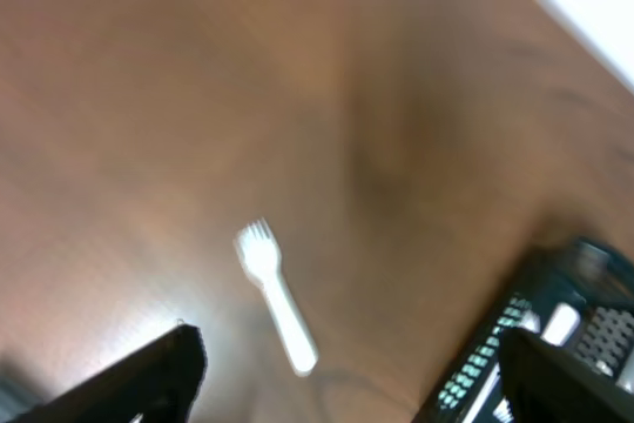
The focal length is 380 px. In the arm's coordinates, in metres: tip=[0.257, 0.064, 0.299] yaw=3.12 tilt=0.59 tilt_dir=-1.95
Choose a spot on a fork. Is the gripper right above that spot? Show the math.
Fork: pixel (258, 252)
Where the gripper would land: (278, 271)
Error right in the image ≈ -0.020 m
Error up in the image ≈ 0.021 m
Image right, in the arm's axes = (cos(yaw), sin(yaw)) = (cos(3.12), sin(3.12)) = (-1.000, 0.022)
Image up, in the arm's axes = (-sin(yaw), cos(yaw)) = (-0.022, -1.000)
Move = error right × image right + error up × image up = -0.020 × (-1.000, 0.022) + 0.021 × (-0.022, -1.000) = (0.020, -0.021) m
Target = tip + move = (0.257, 0.064) + (0.020, -0.021) = (0.277, 0.043) m
Distance to move = √(0.020² + (-0.021)²) = 0.029 m
Lined up (within 0.02 m)? 0.029 ≥ 0.02, so no
